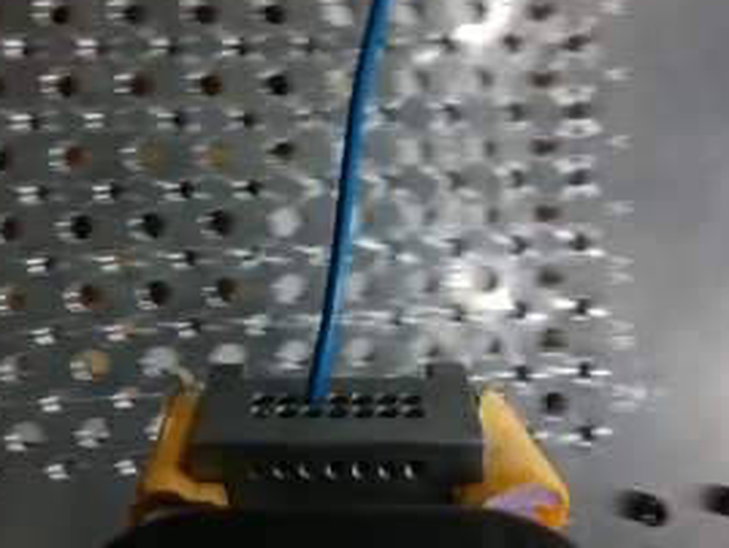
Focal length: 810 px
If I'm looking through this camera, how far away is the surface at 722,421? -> 26.7 centimeters
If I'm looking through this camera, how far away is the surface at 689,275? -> 26.3 centimeters
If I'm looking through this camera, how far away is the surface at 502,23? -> 24.9 centimeters
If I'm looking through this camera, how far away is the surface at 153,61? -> 23.2 centimeters
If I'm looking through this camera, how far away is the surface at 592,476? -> 26.0 centimeters
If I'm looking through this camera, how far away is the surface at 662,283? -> 26.1 centimeters
